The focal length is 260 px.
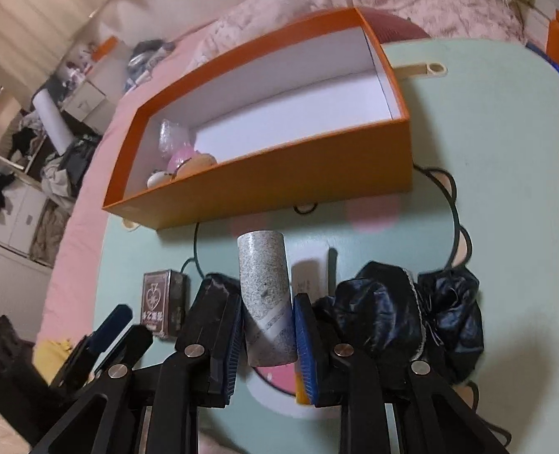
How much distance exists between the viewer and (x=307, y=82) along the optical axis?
204 millimetres

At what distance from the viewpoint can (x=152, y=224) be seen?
22.0 cm

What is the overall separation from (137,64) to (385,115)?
1507 mm

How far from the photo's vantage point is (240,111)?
23.7cm

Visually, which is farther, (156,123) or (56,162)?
(56,162)

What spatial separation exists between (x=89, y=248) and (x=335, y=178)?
774 millimetres

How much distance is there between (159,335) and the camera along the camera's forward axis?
0.167 metres

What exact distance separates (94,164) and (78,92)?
0.565 metres

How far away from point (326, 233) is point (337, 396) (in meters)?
0.109

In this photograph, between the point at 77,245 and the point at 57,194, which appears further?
the point at 57,194

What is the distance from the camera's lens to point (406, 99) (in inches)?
6.47

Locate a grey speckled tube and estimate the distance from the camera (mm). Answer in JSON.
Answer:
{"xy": [264, 298], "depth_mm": 109}

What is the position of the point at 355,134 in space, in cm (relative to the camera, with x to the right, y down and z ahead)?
(3.2, -3.9, 9.9)

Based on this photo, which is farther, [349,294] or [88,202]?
[88,202]

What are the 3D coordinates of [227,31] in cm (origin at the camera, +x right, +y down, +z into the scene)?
(-16.5, -66.7, 66.4)

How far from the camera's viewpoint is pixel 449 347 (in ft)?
0.282

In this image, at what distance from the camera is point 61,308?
589 mm

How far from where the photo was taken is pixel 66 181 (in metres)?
1.180
